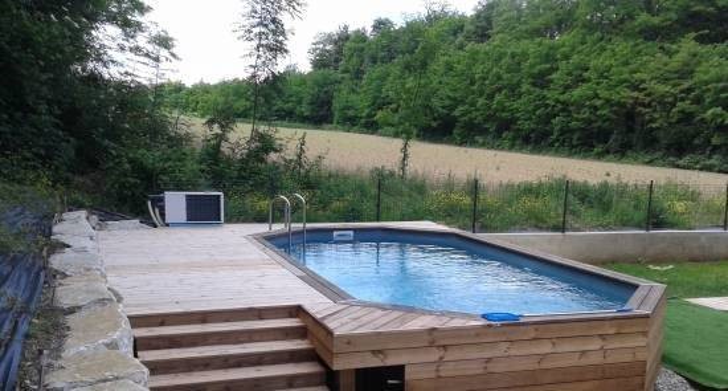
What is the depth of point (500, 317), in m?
4.295
